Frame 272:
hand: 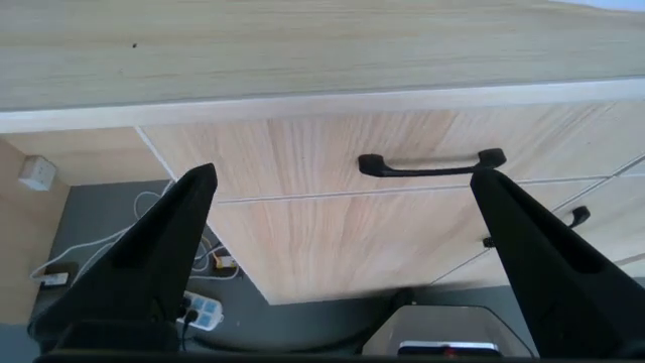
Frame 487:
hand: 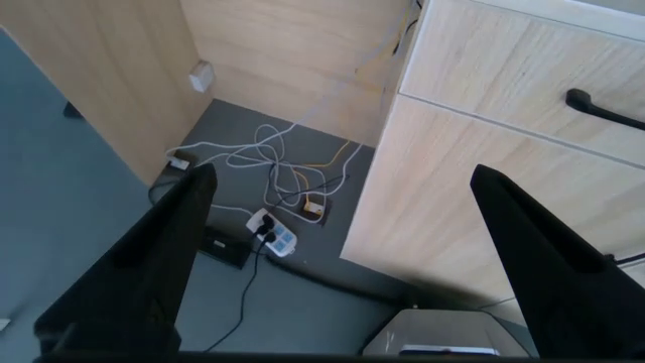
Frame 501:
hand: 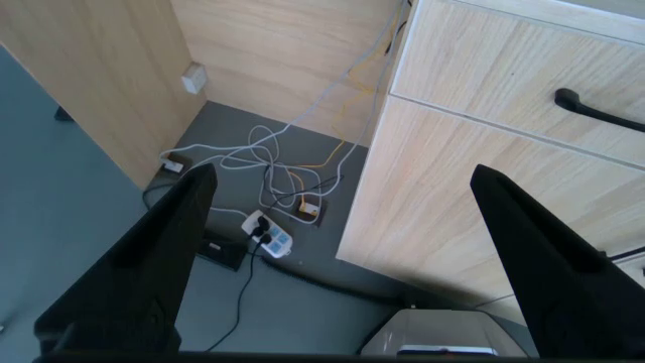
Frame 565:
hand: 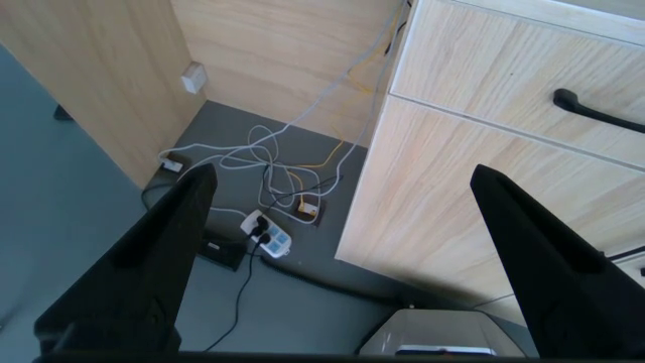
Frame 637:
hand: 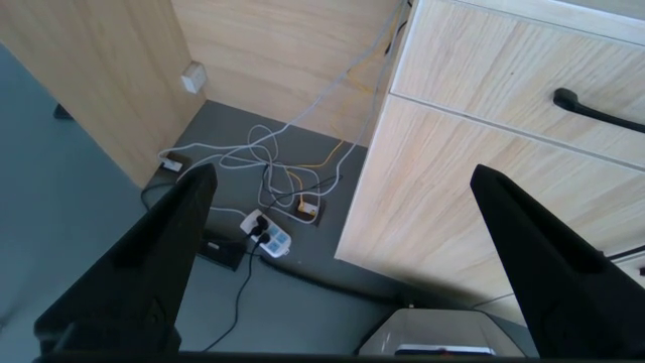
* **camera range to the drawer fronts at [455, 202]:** 549 millimeters
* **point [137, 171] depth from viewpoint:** 1029 millimeters
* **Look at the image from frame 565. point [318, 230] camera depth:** 1052 millimeters
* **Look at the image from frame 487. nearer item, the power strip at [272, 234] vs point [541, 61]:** point [541, 61]
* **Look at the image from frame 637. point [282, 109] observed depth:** 1157 millimeters
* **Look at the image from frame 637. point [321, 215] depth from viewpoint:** 1076 millimeters
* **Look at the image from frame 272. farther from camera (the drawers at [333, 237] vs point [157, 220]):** the drawers at [333, 237]
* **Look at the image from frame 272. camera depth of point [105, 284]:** 75 millimeters
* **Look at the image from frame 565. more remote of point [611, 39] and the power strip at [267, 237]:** the power strip at [267, 237]
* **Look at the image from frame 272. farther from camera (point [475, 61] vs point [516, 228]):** point [475, 61]
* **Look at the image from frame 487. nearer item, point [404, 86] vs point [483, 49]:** point [483, 49]
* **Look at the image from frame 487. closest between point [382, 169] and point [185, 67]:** point [382, 169]
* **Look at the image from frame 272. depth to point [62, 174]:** 1007 millimeters
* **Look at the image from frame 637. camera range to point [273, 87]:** 1086 millimeters
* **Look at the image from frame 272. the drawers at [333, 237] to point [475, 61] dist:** 292 millimeters
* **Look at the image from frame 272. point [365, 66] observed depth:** 218 millimeters
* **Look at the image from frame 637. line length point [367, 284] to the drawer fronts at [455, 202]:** 519 millimeters
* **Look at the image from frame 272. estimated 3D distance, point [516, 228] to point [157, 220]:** 108 millimeters
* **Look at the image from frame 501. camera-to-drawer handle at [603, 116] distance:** 319 millimeters
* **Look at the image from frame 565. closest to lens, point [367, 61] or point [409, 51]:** point [409, 51]
